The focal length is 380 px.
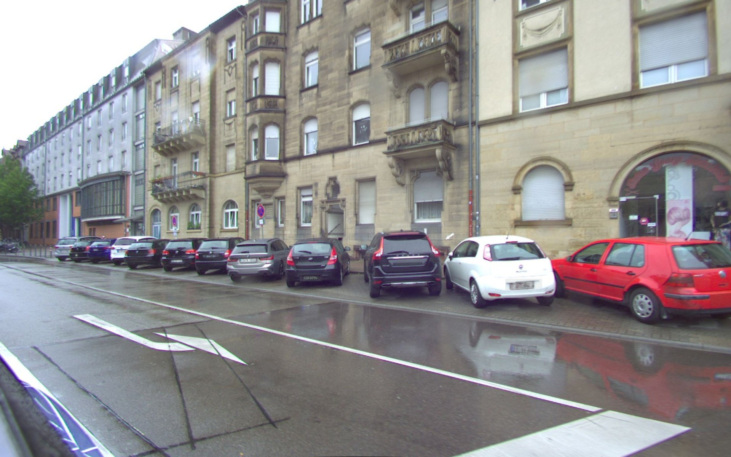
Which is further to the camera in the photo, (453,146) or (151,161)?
(151,161)

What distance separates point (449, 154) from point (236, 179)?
1509 centimetres

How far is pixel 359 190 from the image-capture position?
18245 mm

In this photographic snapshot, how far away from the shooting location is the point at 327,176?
19350 millimetres

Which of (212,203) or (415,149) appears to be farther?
(212,203)

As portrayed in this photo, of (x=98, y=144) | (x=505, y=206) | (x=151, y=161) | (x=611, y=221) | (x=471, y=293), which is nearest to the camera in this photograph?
(x=471, y=293)

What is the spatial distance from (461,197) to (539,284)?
24.5 feet

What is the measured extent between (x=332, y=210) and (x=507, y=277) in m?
13.4

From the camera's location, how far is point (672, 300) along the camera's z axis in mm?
6141

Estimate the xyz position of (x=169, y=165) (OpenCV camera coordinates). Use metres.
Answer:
(-15.02, -4.69, 29.95)

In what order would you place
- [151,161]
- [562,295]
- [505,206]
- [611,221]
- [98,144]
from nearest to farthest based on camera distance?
1. [562,295]
2. [611,221]
3. [505,206]
4. [151,161]
5. [98,144]

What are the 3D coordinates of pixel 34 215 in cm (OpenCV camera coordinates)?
(-4266, -152, 4980)

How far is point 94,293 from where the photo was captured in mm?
10137

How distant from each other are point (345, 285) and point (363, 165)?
7.70m

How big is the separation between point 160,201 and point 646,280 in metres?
31.4

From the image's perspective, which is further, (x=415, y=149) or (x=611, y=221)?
(x=415, y=149)

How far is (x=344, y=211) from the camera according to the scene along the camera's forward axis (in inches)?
825

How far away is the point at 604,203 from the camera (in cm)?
1174

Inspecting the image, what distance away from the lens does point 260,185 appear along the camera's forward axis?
21.7m

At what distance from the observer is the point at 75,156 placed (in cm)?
4735

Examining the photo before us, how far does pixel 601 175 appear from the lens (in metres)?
11.8

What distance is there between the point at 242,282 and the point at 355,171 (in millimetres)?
7690

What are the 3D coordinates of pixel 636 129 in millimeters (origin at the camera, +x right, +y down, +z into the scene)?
(8188, -2809, 11255)
